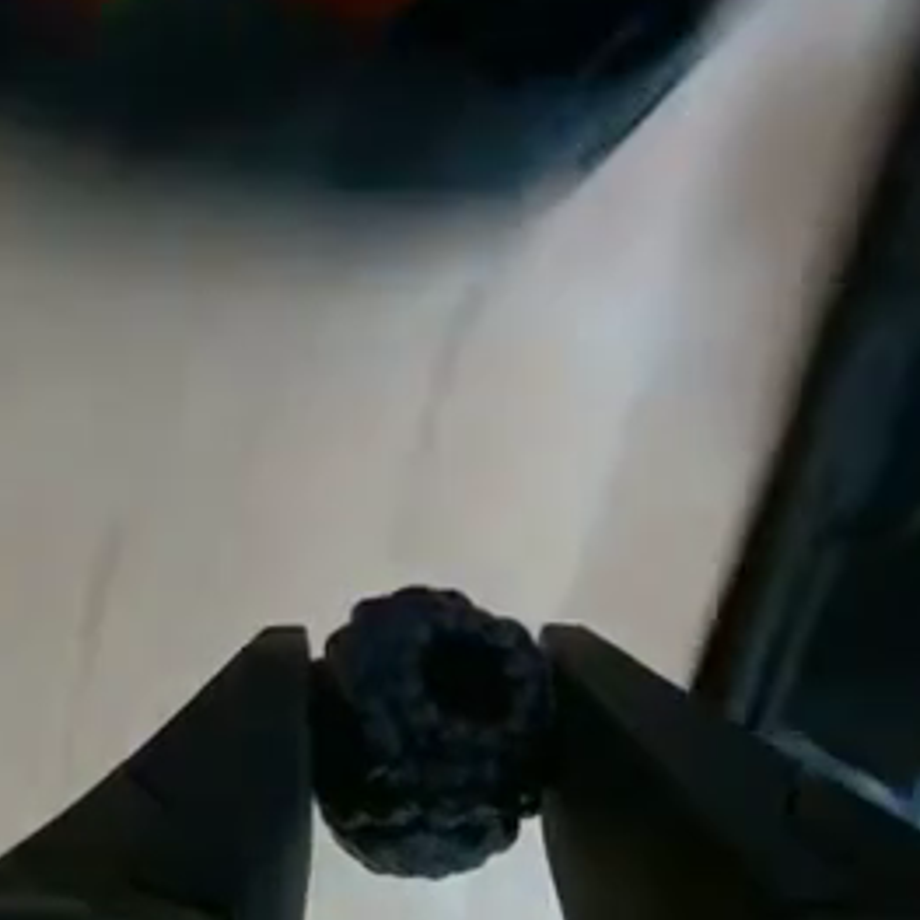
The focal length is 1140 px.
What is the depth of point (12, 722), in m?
0.186
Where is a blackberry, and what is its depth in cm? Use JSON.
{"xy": [432, 680], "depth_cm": 9.8}
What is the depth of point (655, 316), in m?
0.244
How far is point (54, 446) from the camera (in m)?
0.180
